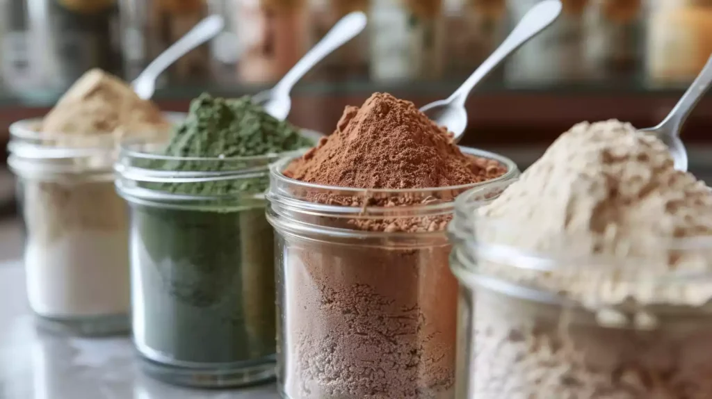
### The silver spoon in jar at 302,67 and the spot at 319,175: which is further from the camera?
As for the silver spoon in jar at 302,67 and the spot at 319,175, the farther away is the silver spoon in jar at 302,67.

### Depth of the jar filled with powder at 372,255 from the viewer?
The jar filled with powder at 372,255 has a depth from the camera of 360 millimetres.

### How far away does the spot at 290,197 sit from the point where this was shot?
From the lens, the spot at 290,197 is about 373 millimetres away.

### What's the camera depth reading for the spot at 553,325?
In camera coordinates, the spot at 553,325 has a depth of 313 millimetres.

### The jar filled with powder at 372,255 to the silver spoon in jar at 302,67, how far?
The distance of the jar filled with powder at 372,255 from the silver spoon in jar at 302,67 is about 152 millimetres.

### I want to know how far the spot at 672,75 is from the spot at 553,325.
The straight-line distance between the spot at 672,75 and the spot at 553,325 is 352 millimetres.

